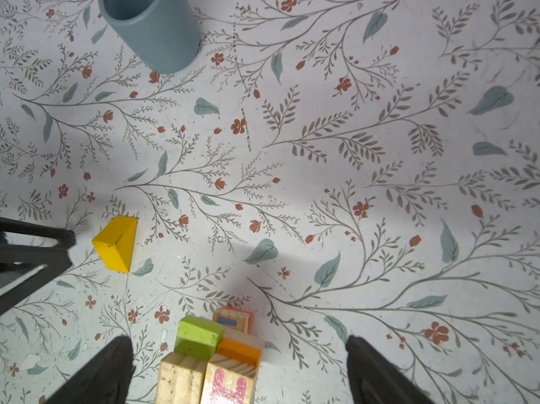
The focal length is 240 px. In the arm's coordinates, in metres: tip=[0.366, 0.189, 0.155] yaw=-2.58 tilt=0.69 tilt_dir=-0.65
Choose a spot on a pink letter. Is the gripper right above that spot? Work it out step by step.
Pink letter: pixel (227, 392)
Spot straight below the gripper: (280, 296)
Gap right in the picture ≈ -0.022 m
Gap up in the picture ≈ -0.039 m
Picture right, in the arm's axes = (cos(yaw), sin(yaw)) = (cos(-2.58), sin(-2.58)) = (-0.846, -0.533)
Picture up, in the arm's axes = (-sin(yaw), cos(yaw)) = (0.533, -0.846)
Move = gap right × picture right + gap up × picture up = -0.022 × (-0.846, -0.533) + (-0.039) × (0.533, -0.846) = (-0.002, 0.045) m
Target = tip + move = (0.366, 0.189) + (-0.002, 0.045) = (0.364, 0.234) m
Distance to move = √((-0.002)² + 0.045²) = 0.045 m
Lined up (within 0.02 m)? 0.045 ≥ 0.02, so no
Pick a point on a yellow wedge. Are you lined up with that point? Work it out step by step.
Yellow wedge: pixel (117, 243)
Spot straight below the gripper: (280, 296)
Gap right in the picture ≈ -0.161 m
Gap up in the picture ≈ 0.048 m
Picture right, in the arm's axes = (cos(yaw), sin(yaw)) = (cos(-2.58), sin(-2.58)) = (-0.846, -0.533)
Picture up, in the arm's axes = (-sin(yaw), cos(yaw)) = (0.533, -0.846)
Move = gap right × picture right + gap up × picture up = -0.161 × (-0.846, -0.533) + 0.048 × (0.533, -0.846) = (0.162, 0.045) m
Target = tip + move = (0.366, 0.189) + (0.162, 0.045) = (0.528, 0.234) m
Distance to move = √(0.162² + 0.045²) = 0.168 m
Lined up (within 0.02 m)? 0.168 ≥ 0.02, so no
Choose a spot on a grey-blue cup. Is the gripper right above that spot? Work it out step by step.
Grey-blue cup: pixel (154, 31)
Spot straight below the gripper: (280, 296)
Gap right in the picture ≈ -0.100 m
Gap up in the picture ≈ 0.230 m
Picture right, in the arm's axes = (cos(yaw), sin(yaw)) = (cos(-2.58), sin(-2.58)) = (-0.846, -0.533)
Picture up, in the arm's axes = (-sin(yaw), cos(yaw)) = (0.533, -0.846)
Move = gap right × picture right + gap up × picture up = -0.100 × (-0.846, -0.533) + 0.230 × (0.533, -0.846) = (0.207, -0.141) m
Target = tip + move = (0.366, 0.189) + (0.207, -0.141) = (0.573, 0.048) m
Distance to move = √(0.207² + (-0.141)²) = 0.250 m
Lined up (within 0.02 m)? 0.250 ≥ 0.02, so no
